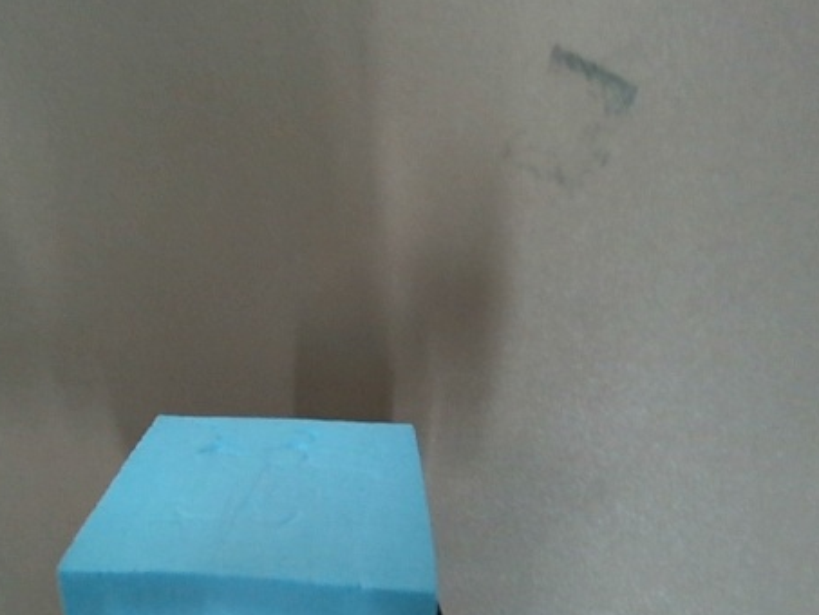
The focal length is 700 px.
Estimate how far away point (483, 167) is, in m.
0.157
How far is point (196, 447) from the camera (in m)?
0.147
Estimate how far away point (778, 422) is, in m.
0.163
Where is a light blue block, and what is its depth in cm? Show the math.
Pixel: (250, 585)
Opposite edges: (65, 609), (434, 609)
Apparent size = 434 − 65 = 369 px
Real size ≈ 5.9 cm
Depth = focal length × real size ÷ apparent size = 700 × 5.9 ÷ 369 = 11.2 cm
